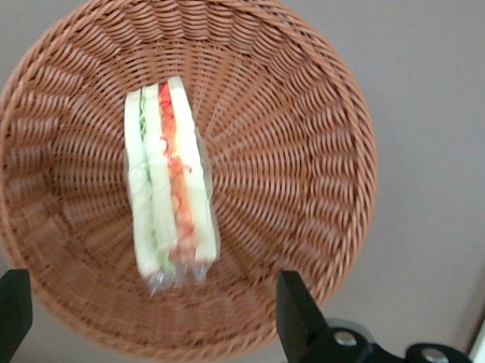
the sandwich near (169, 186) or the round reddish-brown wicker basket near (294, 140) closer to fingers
the sandwich
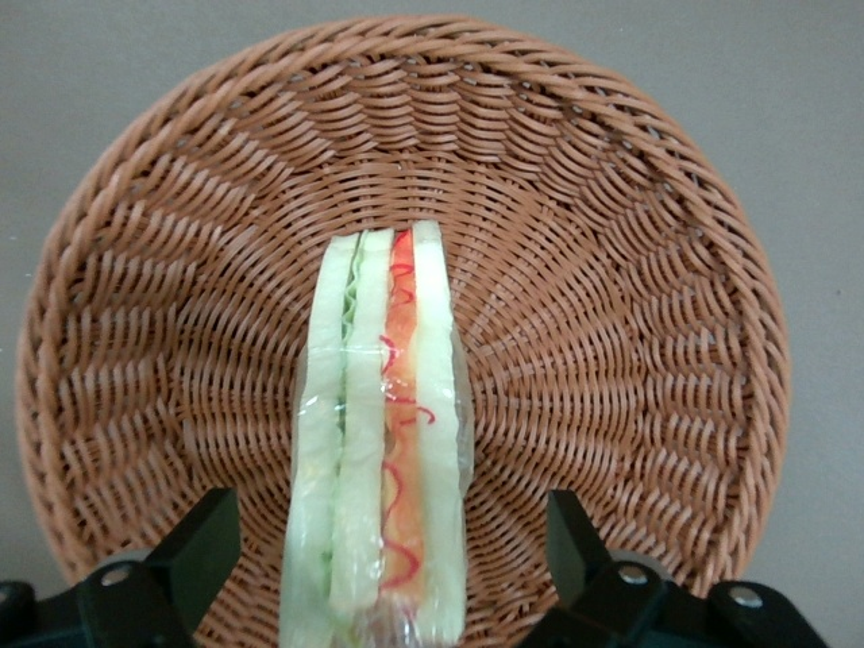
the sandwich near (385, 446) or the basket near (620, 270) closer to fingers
the sandwich
